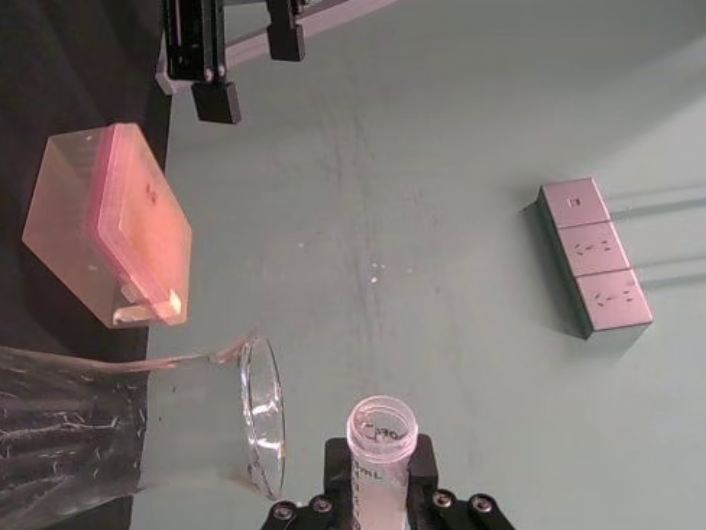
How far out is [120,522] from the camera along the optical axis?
15.33 inches

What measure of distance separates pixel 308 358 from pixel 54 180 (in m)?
0.55

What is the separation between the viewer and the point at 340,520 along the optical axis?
0.456ft

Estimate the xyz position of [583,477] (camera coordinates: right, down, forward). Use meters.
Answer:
(0.293, 0.269, 0.724)

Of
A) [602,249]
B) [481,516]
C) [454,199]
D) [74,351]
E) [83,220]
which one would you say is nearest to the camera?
[481,516]

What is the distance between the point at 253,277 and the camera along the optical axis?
0.90 m

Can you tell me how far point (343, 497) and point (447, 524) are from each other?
2.7cm

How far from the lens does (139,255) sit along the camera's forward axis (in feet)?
1.11

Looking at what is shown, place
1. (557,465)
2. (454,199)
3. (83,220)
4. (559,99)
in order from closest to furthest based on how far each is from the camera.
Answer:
(83,220) → (557,465) → (454,199) → (559,99)

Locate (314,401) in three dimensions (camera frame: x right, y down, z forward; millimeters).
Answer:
(-53, 190, 798)

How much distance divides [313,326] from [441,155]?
38.6cm

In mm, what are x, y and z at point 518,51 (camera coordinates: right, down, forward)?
(329, -425, 1121)

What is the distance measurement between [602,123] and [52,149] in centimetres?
93.9

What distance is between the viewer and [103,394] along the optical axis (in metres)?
0.15

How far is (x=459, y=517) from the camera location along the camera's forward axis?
0.431ft

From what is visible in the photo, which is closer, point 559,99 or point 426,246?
point 426,246

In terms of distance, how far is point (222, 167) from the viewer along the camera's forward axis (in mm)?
1021

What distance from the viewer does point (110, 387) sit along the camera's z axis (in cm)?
14.9

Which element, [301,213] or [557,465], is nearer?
[557,465]

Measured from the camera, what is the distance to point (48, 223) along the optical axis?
311mm

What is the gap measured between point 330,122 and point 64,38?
27.48 inches

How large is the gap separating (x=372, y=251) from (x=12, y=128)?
64.2 centimetres

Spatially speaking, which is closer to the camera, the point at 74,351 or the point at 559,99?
the point at 74,351
